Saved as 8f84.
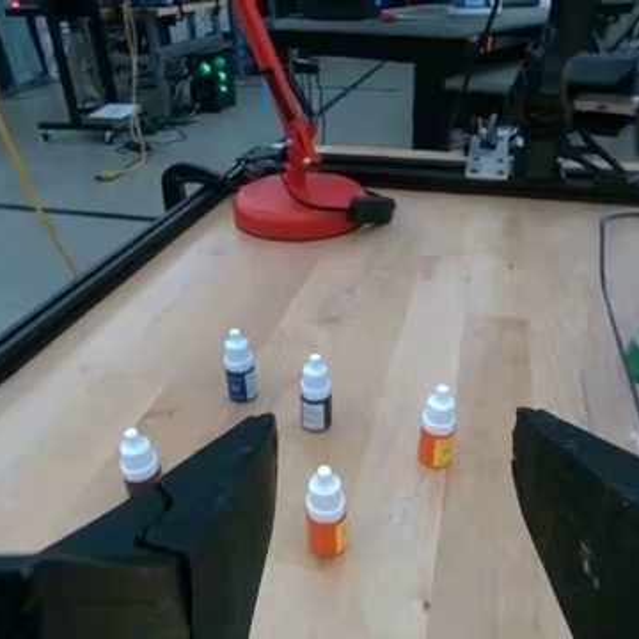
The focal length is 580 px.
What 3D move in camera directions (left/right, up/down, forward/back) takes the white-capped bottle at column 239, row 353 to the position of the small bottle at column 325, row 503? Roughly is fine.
Right by 55 millimeters, then down by 60 millimeters, then back by 101 millimeters.
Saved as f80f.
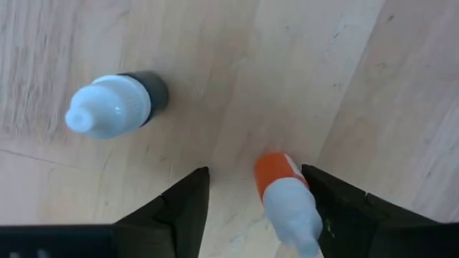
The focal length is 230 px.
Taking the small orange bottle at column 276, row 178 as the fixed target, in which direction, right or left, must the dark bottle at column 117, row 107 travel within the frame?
Right.
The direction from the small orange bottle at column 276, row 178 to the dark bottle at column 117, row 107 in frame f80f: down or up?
Up.
